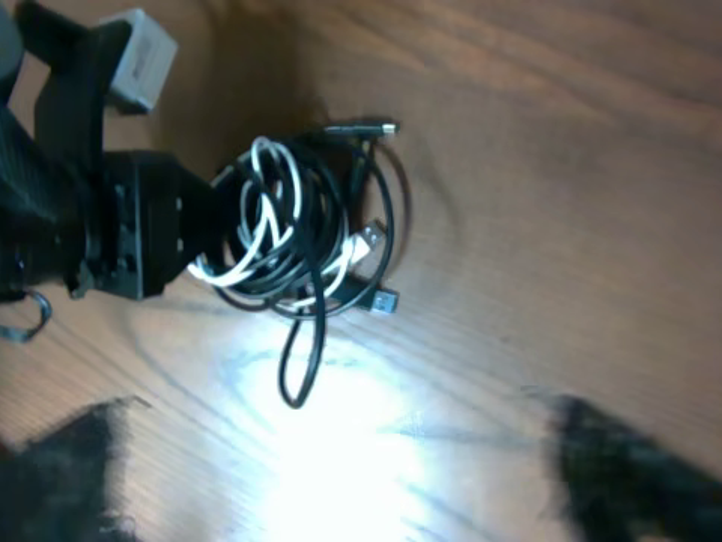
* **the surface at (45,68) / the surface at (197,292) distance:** 20.7 cm
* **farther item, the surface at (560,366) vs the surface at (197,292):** the surface at (197,292)
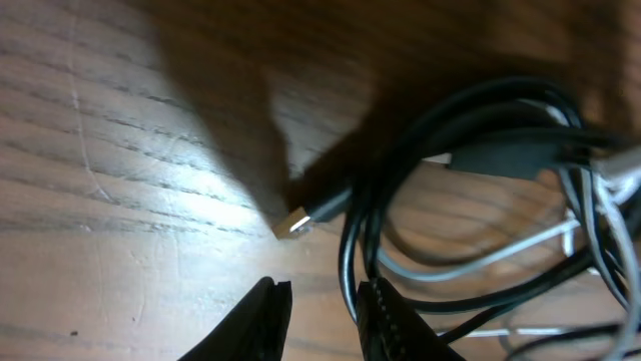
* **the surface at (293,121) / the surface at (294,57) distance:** 1.6 cm
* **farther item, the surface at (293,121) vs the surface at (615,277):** the surface at (615,277)
